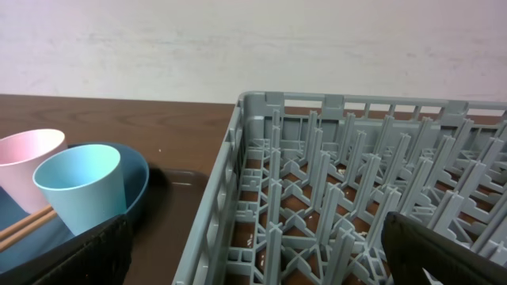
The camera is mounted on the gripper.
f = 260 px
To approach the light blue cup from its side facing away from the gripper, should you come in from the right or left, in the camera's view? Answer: Left
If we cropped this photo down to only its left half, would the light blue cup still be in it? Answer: Yes
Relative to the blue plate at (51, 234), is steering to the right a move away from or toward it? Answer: Away from
